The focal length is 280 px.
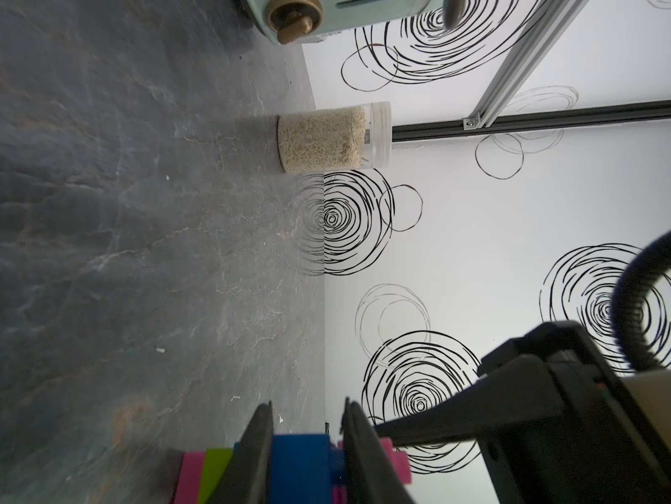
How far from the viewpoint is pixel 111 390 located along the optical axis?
0.293ft

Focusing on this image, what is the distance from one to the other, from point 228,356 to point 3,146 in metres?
0.15

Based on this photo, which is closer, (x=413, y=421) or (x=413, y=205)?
(x=413, y=421)

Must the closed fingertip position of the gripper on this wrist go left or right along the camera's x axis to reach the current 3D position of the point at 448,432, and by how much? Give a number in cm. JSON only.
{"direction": "right", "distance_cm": 5.2}

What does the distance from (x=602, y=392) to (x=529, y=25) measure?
0.62m

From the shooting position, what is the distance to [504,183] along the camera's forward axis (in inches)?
30.55

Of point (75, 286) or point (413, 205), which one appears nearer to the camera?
point (75, 286)

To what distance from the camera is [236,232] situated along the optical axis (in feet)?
0.64

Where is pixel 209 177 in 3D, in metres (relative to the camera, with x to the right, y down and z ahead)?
(-0.075, -0.041, 0.158)

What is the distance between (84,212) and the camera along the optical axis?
81 millimetres

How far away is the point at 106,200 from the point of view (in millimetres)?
89

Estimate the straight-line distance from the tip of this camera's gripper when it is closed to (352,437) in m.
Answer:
0.02

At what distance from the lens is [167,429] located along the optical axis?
0.385 ft

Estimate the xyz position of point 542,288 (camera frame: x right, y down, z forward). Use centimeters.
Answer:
(49.3, 8.3, 73.5)

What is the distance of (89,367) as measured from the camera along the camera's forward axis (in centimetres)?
8.2

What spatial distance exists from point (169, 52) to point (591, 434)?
0.22 m

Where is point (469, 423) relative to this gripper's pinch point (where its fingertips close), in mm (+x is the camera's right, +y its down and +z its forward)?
(60, 9, 18)

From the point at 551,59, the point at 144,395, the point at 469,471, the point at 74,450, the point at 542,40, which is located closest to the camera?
the point at 74,450

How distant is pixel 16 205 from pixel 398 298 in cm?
74.0

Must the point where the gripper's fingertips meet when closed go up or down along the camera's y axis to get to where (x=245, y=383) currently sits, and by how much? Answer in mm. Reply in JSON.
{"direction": "down", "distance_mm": 42}

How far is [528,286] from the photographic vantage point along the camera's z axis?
73.8 centimetres

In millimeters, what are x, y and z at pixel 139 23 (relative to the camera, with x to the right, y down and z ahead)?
(-80, -86, 106)

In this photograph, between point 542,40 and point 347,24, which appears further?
point 542,40

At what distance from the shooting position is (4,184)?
61 mm

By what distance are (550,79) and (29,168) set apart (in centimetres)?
85.6

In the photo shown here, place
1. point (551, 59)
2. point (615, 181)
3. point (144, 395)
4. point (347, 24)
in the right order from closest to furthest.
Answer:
point (144, 395)
point (347, 24)
point (551, 59)
point (615, 181)

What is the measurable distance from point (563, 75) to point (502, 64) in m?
0.14
